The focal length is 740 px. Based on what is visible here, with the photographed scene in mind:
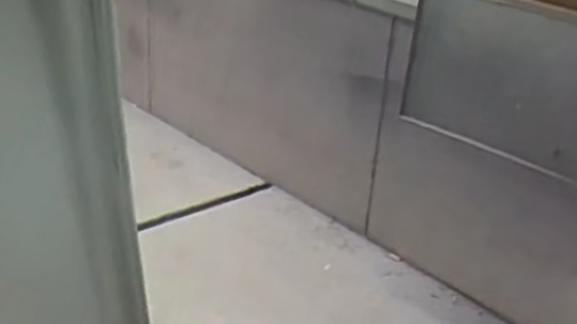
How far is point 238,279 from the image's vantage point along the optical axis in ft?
4.75

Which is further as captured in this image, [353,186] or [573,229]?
[353,186]

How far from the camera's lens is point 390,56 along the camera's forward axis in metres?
1.37

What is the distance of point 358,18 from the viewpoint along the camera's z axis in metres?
1.43

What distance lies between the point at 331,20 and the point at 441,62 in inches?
12.32

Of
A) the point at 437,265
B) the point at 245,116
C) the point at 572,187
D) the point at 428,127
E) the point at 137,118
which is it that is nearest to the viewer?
the point at 572,187

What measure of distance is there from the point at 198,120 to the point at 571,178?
994 mm

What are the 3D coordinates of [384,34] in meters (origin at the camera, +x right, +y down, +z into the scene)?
(0.179, -0.236, 1.368)

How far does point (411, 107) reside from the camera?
131.4 centimetres

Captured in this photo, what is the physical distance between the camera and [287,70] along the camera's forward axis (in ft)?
5.23

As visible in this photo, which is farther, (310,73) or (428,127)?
(310,73)

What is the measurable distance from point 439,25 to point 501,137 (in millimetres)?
214

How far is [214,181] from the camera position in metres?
1.77

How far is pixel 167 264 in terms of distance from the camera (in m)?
1.47

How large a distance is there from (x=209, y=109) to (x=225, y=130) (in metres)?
0.07

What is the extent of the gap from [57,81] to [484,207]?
1.12 metres

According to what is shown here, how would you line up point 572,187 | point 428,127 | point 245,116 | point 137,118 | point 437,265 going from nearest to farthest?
point 572,187 < point 428,127 < point 437,265 < point 245,116 < point 137,118

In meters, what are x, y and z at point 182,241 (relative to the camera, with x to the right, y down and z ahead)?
(-0.215, 0.162, 1.529)

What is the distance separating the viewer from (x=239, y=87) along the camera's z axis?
1.72m

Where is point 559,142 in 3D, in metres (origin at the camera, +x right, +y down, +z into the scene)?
(0.438, -0.032, 1.169)

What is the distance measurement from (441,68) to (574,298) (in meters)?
0.48

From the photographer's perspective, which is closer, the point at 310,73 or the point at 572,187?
the point at 572,187

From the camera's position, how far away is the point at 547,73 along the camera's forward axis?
114.5cm
